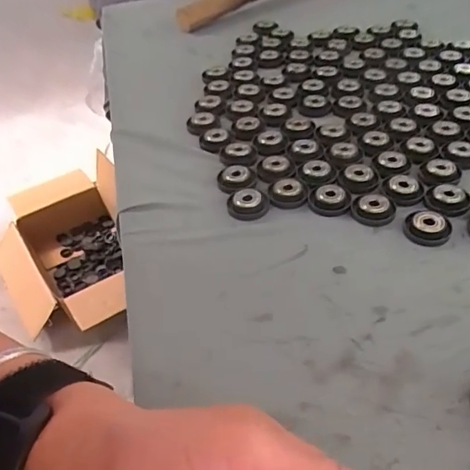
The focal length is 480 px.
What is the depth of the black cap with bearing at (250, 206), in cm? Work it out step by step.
Edges: (226, 204), (269, 204)
Actual size ≈ 3.3 cm
Size in pixels = 269 - 226 = 43 px
Distance from the camera = focal length * actual size / size in pixels = 480 * 3.3 / 43 = 36.8 cm
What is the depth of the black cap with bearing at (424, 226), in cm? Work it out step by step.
Edges: (403, 228), (452, 228)
Actual size ≈ 3.5 cm
Size in pixels = 452 - 403 = 49 px
Distance from the camera = focal length * actual size / size in pixels = 480 * 3.5 / 49 = 34.3 cm
